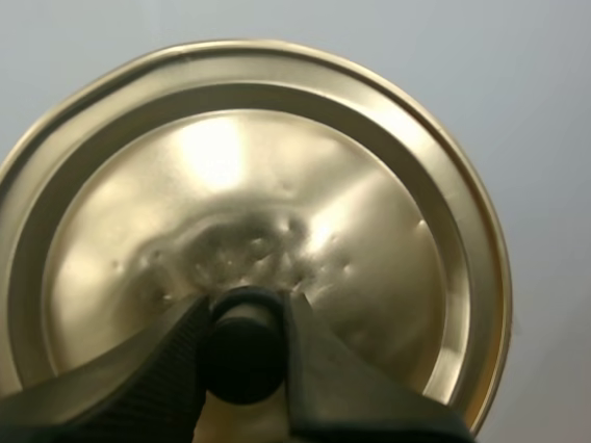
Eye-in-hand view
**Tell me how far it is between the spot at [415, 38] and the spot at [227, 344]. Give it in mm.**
245 mm

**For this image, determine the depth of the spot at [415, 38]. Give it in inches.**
10.6 in

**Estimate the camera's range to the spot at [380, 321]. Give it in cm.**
14.0 cm

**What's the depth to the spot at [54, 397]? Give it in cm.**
6.7 cm

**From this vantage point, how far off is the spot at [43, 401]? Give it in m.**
0.065 m

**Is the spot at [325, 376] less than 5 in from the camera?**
Yes

